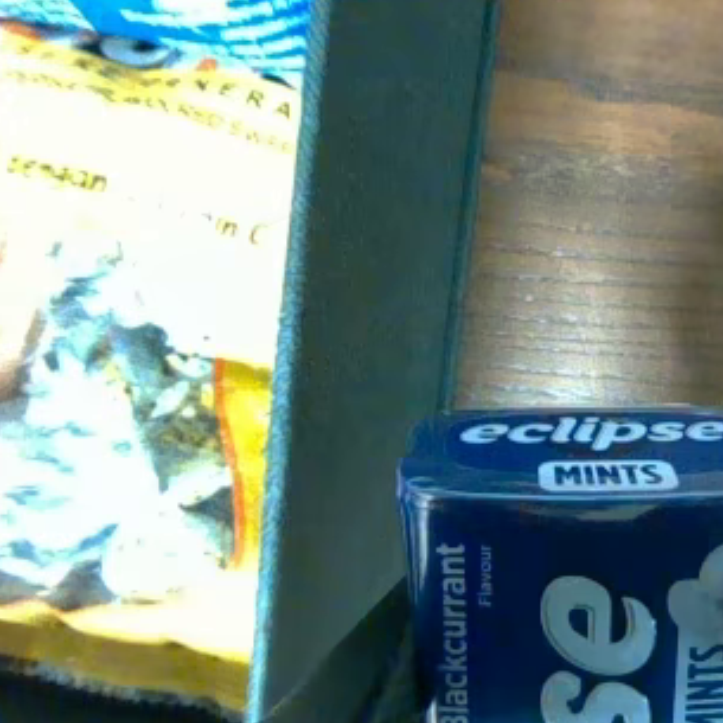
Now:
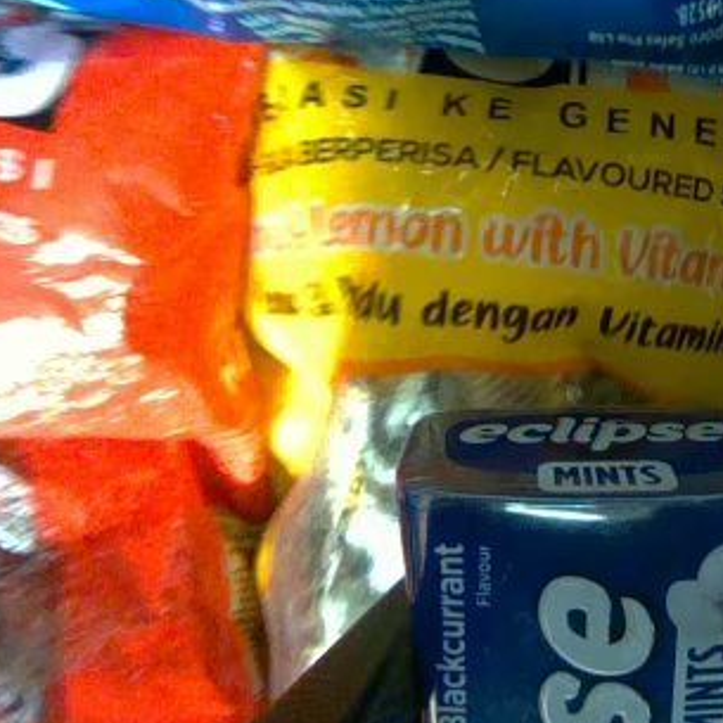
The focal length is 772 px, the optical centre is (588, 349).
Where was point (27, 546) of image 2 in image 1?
out of view
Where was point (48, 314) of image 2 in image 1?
out of view
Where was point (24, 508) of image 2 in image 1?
out of view
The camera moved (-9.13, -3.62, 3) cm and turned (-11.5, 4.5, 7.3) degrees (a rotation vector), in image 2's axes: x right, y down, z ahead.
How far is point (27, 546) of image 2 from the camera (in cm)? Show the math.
Same point in image 1: out of view, so can't triangulate
Estimated depth ~ 10.4 cm
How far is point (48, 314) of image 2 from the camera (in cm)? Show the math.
Same point in image 1: out of view, so can't triangulate
Estimated depth ~ 8.5 cm
